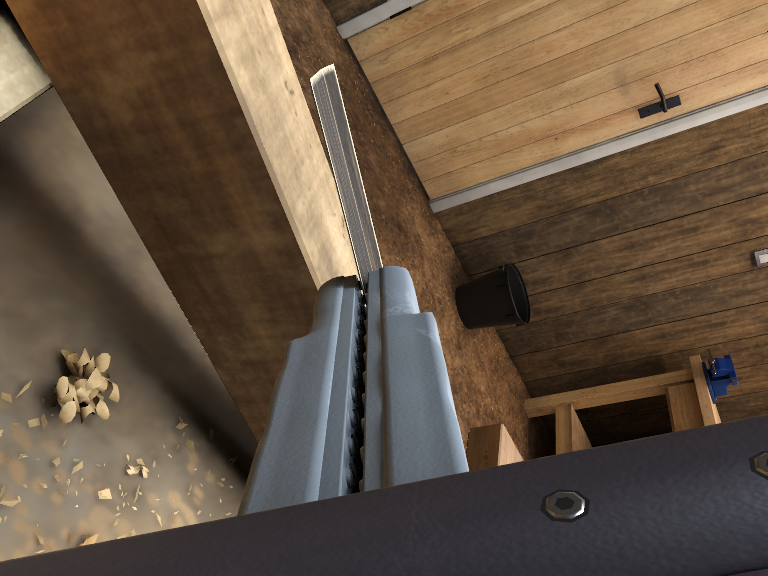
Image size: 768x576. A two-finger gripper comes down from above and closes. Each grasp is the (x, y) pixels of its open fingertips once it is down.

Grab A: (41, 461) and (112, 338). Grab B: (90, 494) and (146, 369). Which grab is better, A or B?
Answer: A

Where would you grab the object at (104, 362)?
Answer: [[60, 327], [92, 447]]

